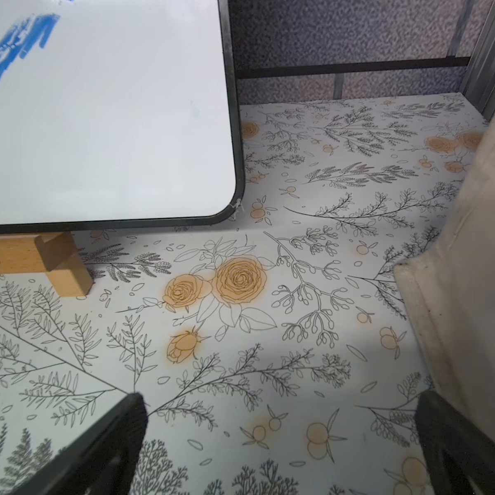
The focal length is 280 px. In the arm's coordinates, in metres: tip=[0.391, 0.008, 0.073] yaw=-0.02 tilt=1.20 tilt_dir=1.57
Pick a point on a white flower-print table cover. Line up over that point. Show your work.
White flower-print table cover: pixel (245, 318)
Going straight down, the gripper lands at: (285, 443)
Gap right in the image ≈ -0.026 m
Gap up in the image ≈ 0.065 m
Image right, in the arm's axes = (cos(yaw), sin(yaw)) = (cos(-0.02), sin(-0.02)) = (1.000, -0.020)
Image up, in the arm's axes = (-sin(yaw), cos(yaw)) = (0.020, 1.000)
Move = gap right × image right + gap up × image up = -0.026 × (1.000, -0.020) + 0.065 × (0.020, 1.000) = (-0.025, 0.066) m
Goal = tip + move = (0.391, 0.008) + (-0.025, 0.066) = (0.366, 0.074) m
Distance to move = √((-0.025)² + 0.066²) = 0.071 m
Lined up already (within 0.02 m)? 0.071 ≥ 0.02, so no
